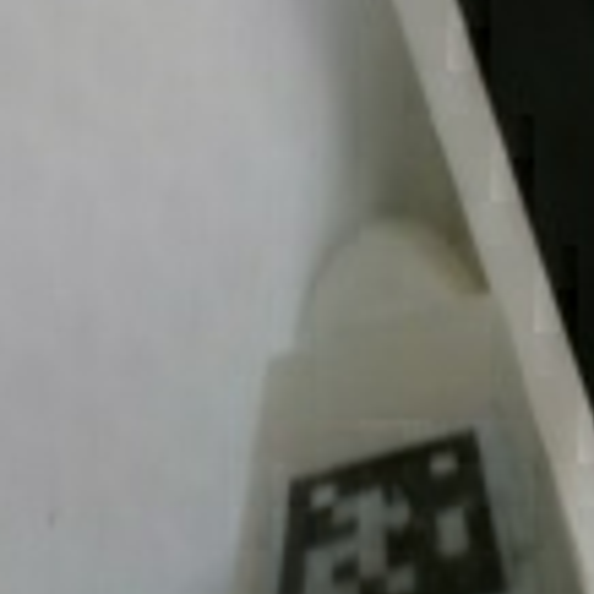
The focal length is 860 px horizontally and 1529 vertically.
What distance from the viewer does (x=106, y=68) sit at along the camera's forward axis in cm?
13.2

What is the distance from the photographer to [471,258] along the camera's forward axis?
0.13 meters

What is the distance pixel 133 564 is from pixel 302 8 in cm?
5.9

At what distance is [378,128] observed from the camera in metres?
0.13

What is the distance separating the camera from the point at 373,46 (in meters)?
0.13

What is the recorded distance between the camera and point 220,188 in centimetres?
13.4

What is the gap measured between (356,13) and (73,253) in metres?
0.05

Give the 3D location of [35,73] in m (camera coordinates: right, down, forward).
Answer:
(-0.040, -0.019, 0.133)

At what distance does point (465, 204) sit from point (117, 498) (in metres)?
0.06

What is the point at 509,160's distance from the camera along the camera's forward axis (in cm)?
12.9

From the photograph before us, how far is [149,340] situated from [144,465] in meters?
0.01

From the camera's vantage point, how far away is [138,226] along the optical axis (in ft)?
0.45

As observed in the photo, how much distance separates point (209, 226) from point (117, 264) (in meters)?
0.01

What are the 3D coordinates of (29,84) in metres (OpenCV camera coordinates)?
(-0.041, -0.018, 0.133)

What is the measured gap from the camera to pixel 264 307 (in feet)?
0.45

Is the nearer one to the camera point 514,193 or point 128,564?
point 514,193

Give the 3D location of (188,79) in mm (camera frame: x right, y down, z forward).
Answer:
(-16, -19, 131)

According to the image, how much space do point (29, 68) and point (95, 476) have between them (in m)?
0.04

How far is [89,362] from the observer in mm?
140
